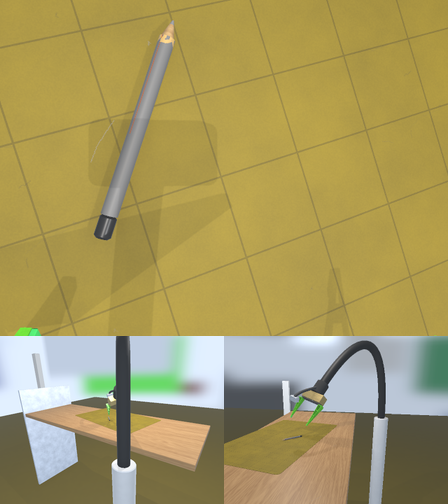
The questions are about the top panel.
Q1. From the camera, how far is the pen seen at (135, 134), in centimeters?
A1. 16.1 cm

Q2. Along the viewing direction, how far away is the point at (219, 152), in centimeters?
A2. 17.5 cm

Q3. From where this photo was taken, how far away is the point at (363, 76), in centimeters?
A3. 19.0 cm

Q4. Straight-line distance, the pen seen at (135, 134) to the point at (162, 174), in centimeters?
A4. 2.1 cm

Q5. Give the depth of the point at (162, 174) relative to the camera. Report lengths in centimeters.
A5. 17.0 cm

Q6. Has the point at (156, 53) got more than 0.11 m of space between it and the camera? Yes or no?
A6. yes

